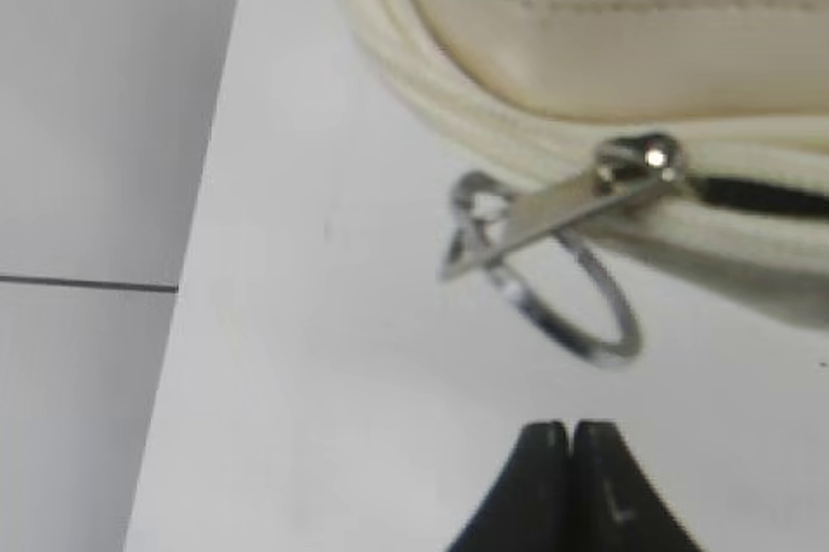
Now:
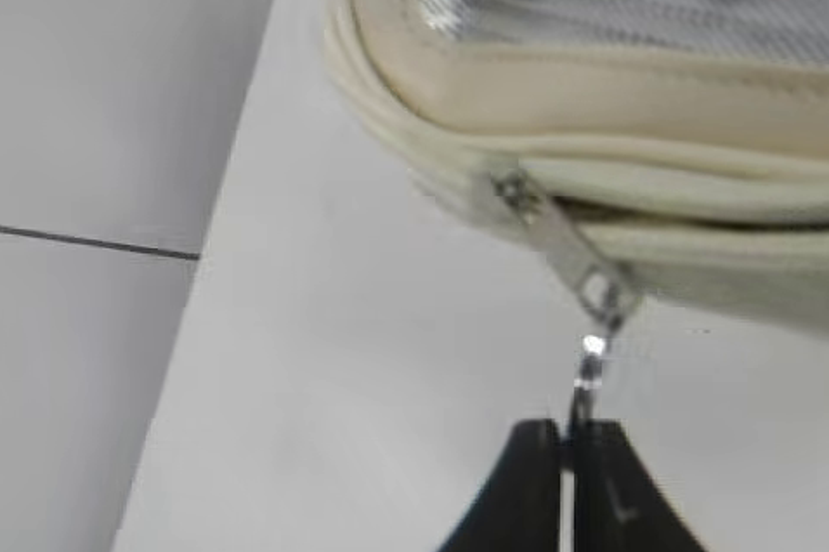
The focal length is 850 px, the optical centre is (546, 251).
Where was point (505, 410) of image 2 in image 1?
hidden
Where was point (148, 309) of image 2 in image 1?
[126, 349]
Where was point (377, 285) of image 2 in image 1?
[391, 307]
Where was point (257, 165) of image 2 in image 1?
[239, 179]
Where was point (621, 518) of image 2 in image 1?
on the gripper
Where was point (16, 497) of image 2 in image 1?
out of view
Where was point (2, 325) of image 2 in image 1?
out of view
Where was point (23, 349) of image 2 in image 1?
out of view
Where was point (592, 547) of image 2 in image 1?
on the gripper
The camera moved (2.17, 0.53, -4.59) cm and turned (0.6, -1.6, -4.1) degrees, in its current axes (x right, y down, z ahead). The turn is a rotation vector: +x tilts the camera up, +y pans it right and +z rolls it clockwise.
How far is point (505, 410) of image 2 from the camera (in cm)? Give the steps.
Match in image 1: hidden, so can't triangulate
Depth by eye: about 30.1 cm
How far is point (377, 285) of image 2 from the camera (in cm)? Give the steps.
Match in image 1: (391, 307)
Lens distortion: small
With the camera's turn undone = (391, 307) rotated by (-0.6, 1.6, 4.1) degrees = (411, 305)
Shift in x = 411 - 377 = 34 px
Pixels from centre = 411 - 546 = -135 px
Depth = (focal length * move right - pixels from centre * move ahead) / shift = (850 * 2.17 - (-135) * (-4.59)) / 34 = (1844.5 - 619.65) / 34 = 1224.85 / 34 = 36.0 cm
